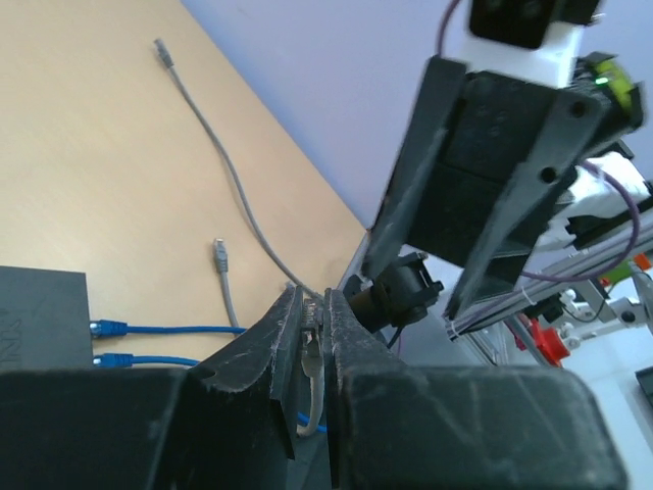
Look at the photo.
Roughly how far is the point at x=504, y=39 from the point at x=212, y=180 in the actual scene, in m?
0.418 meters.
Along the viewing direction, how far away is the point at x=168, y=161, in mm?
493 millimeters.
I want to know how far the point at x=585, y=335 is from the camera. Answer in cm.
136.1 centimeters.
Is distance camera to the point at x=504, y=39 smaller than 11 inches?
Yes.
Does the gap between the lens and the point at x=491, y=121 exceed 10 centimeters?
Yes.
